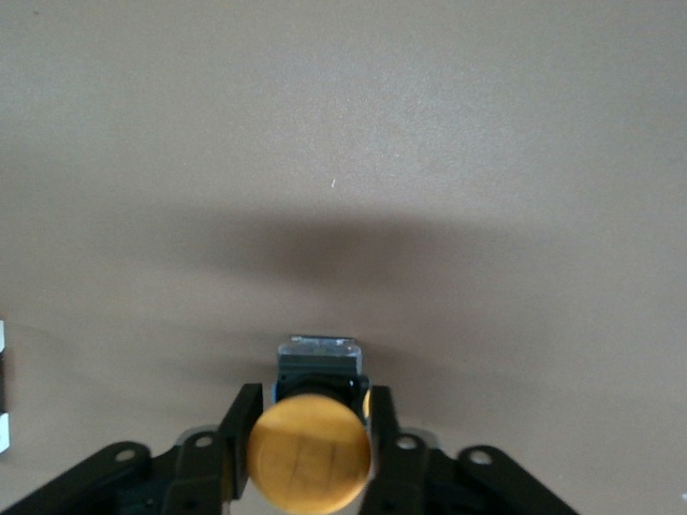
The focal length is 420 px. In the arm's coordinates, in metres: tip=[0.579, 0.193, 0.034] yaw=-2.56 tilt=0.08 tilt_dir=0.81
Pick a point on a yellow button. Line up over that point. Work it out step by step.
Yellow button: at (308, 451)
Going straight down, the gripper lands at: (318, 410)
Offset right in the image ≈ 0.002 m
Offset up in the image ≈ 0.006 m (measured in the arm's xy plane; from this camera angle, the point appears below the landing spot)
Image right, in the arm's axes = (cos(yaw), sin(yaw)) = (cos(-2.56), sin(-2.56)) = (-0.836, -0.549)
Image up, in the arm's axes = (-sin(yaw), cos(yaw)) = (0.549, -0.836)
Move = offset right × image right + offset up × image up = 0.002 × (-0.836, -0.549) + 0.006 × (0.549, -0.836) = (0.002, -0.006) m
New position = tip + move = (0.579, 0.193) + (0.002, -0.006) = (0.581, 0.187) m
Distance to move = √(0.002² + (-0.006)²) = 0.006 m
Lined up before moving (within 0.02 m)? 0.006 < 0.02, so yes
